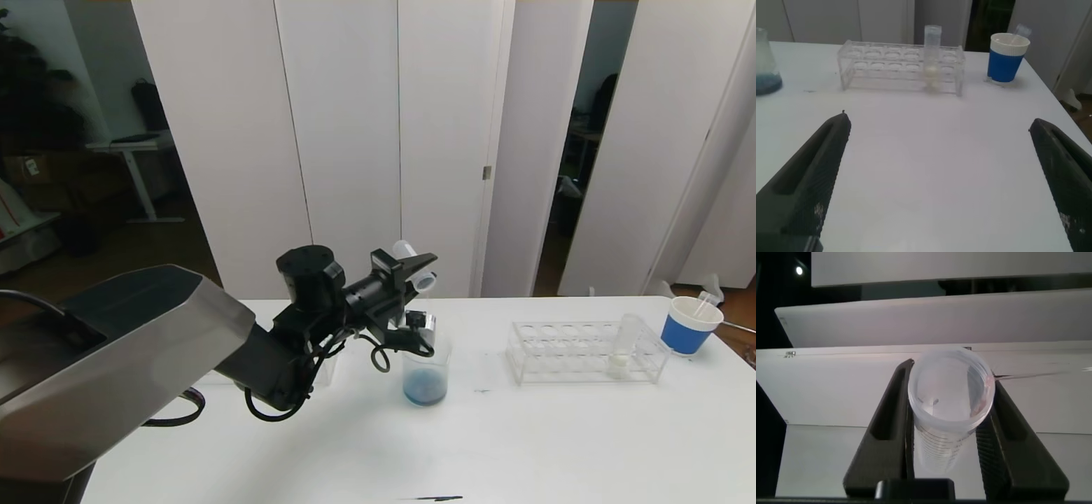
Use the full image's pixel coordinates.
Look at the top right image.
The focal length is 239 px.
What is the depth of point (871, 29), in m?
1.275
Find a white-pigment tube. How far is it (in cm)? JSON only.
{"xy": [932, 59], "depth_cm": 45.7}
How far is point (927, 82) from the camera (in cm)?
46.9
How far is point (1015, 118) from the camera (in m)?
0.420
